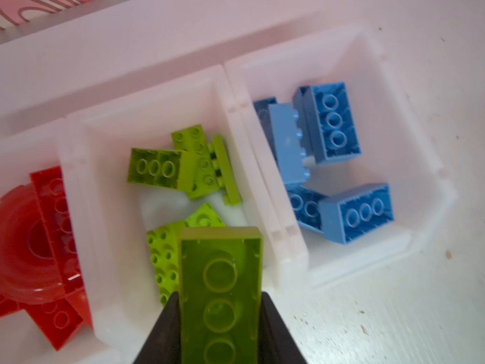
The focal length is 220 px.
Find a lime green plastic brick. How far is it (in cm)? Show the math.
Location: (221, 252)
Edges: (180, 304), (259, 304)
Apparent span = 259 − 180 = 79 px
Real span ≈ 2.8 cm
Depth = focal length × real span ÷ apparent span = 220 × 2.8 ÷ 79 = 7.8 cm
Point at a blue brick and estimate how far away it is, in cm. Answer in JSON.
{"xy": [353, 212], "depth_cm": 18.0}
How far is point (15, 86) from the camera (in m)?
0.256
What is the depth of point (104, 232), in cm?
14.9
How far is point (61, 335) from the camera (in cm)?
18.8
